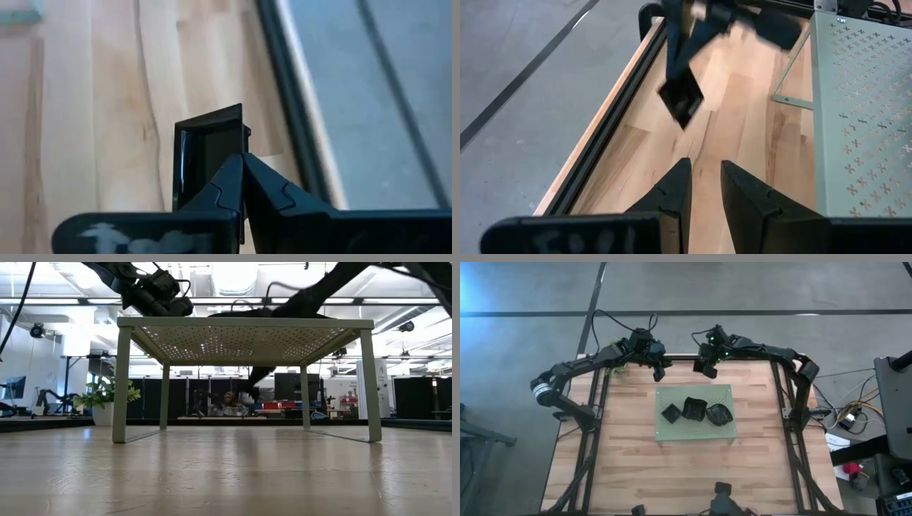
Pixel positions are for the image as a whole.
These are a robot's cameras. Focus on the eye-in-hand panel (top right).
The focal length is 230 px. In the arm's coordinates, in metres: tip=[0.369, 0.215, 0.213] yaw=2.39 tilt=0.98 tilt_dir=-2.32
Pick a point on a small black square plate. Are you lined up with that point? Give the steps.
Small black square plate: pixel (681, 99)
Going straight down, the gripper lands at: (697, 244)
Offset right in the picture ≈ -0.018 m
Offset up in the picture ≈ 0.132 m
Picture right, in the arm's axes = (cos(yaw), sin(yaw)) = (cos(2.39), sin(2.39)) = (-0.731, 0.683)
Picture up, in the arm's axes = (-sin(yaw), cos(yaw)) = (-0.683, -0.731)
Move = offset right × picture right + offset up × picture up = -0.018 × (-0.731, 0.683) + 0.132 × (-0.683, -0.731) = (-0.077, -0.109) m
Target = tip + move = (0.369, 0.215) + (-0.077, -0.109) = (0.292, 0.106) m
Distance to move = √((-0.077)² + (-0.109)²) = 0.133 m
Lined up (within 0.02 m)? 0.133 ≥ 0.02, so no
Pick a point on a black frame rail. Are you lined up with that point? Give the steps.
Black frame rail: pixel (605, 133)
Going straight down, the gripper lands at: (697, 244)
Offset right in the picture ≈ -0.127 m
Offset up in the picture ≈ 0.134 m
Picture right, in the arm's axes = (cos(yaw), sin(yaw)) = (cos(2.39), sin(2.39)) = (-0.731, 0.683)
Picture up, in the arm's axes = (-sin(yaw), cos(yaw)) = (-0.683, -0.731)
Move = offset right × picture right + offset up × picture up = -0.127 × (-0.731, 0.683) + 0.134 × (-0.683, -0.731) = (0.001, -0.185) m
Target = tip + move = (0.369, 0.215) + (0.001, -0.185) = (0.370, 0.030) m
Distance to move = √(0.001² + (-0.185)²) = 0.185 m
Lined up (within 0.02 m)? 0.185 ≥ 0.02, so no
